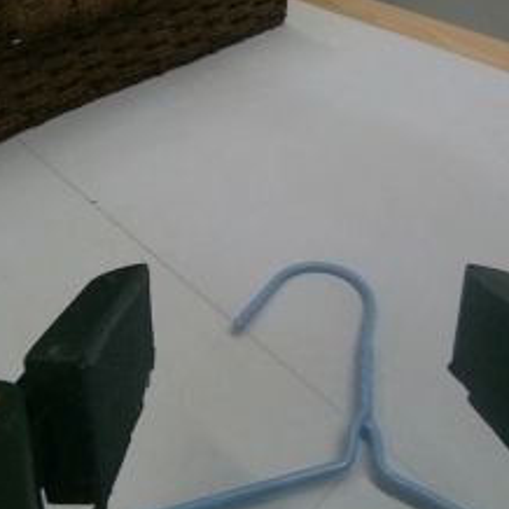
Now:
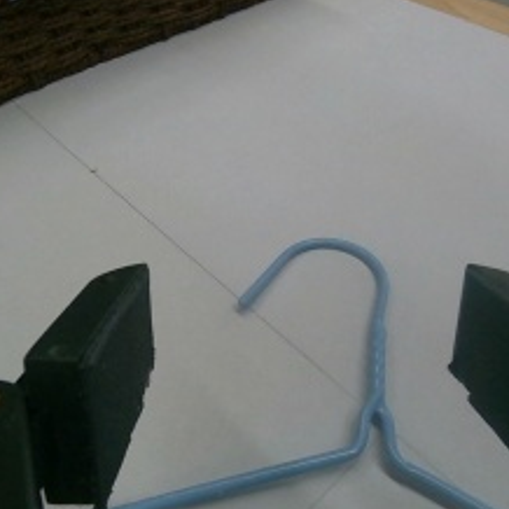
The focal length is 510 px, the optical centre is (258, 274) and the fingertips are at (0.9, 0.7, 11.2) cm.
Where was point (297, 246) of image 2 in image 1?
[289, 269]
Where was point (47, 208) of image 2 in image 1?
[50, 239]
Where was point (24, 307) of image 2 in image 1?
[28, 332]
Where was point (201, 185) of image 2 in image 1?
[197, 213]
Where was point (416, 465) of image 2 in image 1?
[404, 477]
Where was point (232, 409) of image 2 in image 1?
[226, 427]
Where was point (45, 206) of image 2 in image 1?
[47, 237]
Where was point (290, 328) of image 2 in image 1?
[282, 348]
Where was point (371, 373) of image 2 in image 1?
[360, 389]
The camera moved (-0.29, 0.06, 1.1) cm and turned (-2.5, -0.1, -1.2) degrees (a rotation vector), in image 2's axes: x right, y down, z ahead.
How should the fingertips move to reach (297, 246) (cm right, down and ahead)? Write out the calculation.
Same point in image 1: (289, 269)
Lens distortion: small
Corrected for the turn = (289, 269) rotated by (2.5, 0.1, 1.2) degrees = (290, 247)
Parallax in x = 290 - 297 = -7 px, too small to triangulate
Depth by eye ≈ 23.0 cm
Right of the camera = (x - centre x) × depth / focal length = (297 - 258) × 23.0 / 510 = 1.8 cm
Down from the camera = (y - centre y) × depth / focal length = (246 - 274) × 23.0 / 510 = -1.3 cm
From the fingertips = (right, down, depth) - fingertips = (1.8, -1.3, 23.0) - (0.9, 0.7, 11.2) = (0.9, -2.0, 11.8) cm
Between the fingers? no
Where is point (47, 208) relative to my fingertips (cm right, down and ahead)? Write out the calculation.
Same point in image 1: (50, 239)
Lens distortion: small
Corrected for the turn = (50, 239) rotated by (2.5, 0.1, 1.2) degrees = (51, 212)
Parallax in x = 51 - 47 = 4 px, too small to triangulate
Depth by eye ≈ 24.8 cm
Right of the camera = (x - centre x) × depth / focal length = (47 - 258) × 24.8 / 510 = -10.3 cm
Down from the camera = (y - centre y) × depth / focal length = (208 - 274) × 24.8 / 510 = -3.2 cm
From the fingertips = (right, down, depth) - fingertips = (-10.3, -3.2, 24.8) - (0.9, 0.7, 11.2) = (-11.2, -3.9, 13.6) cm
Between the fingers? no
